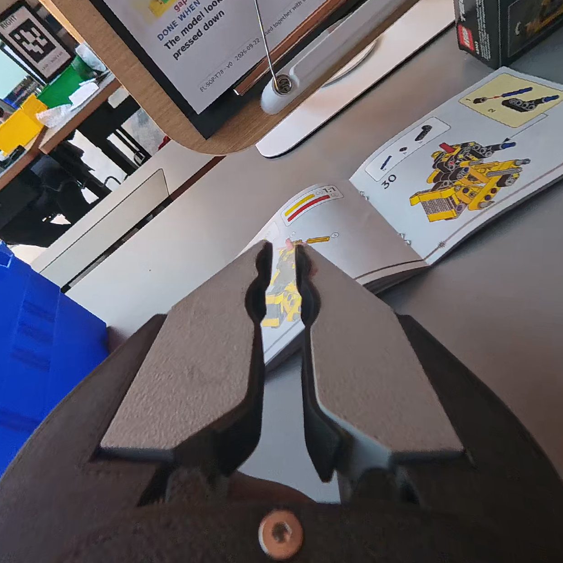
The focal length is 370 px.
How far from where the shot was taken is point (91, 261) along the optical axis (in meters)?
0.439

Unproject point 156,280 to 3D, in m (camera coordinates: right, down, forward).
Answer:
(-0.111, -0.001, 0.327)

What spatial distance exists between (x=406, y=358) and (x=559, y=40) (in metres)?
0.258

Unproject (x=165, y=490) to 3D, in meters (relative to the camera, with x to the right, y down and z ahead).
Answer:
(-0.019, 0.035, 0.061)

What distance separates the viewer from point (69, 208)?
2020 mm

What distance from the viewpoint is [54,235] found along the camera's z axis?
6.994 feet

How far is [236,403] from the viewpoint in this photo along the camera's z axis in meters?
0.072

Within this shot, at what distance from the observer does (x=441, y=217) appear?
190 mm

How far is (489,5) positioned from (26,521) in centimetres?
29.1

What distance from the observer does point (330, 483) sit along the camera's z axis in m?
0.153

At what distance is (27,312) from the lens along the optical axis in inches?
9.67

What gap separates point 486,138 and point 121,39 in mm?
226

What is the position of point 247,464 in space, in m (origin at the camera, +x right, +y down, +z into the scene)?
(-0.016, 0.089, 0.178)

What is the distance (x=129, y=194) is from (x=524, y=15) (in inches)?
17.88

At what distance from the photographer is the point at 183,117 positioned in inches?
9.47

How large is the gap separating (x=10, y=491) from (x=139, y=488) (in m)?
0.020

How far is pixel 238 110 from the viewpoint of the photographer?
9.45 inches

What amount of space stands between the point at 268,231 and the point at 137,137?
11.652 ft
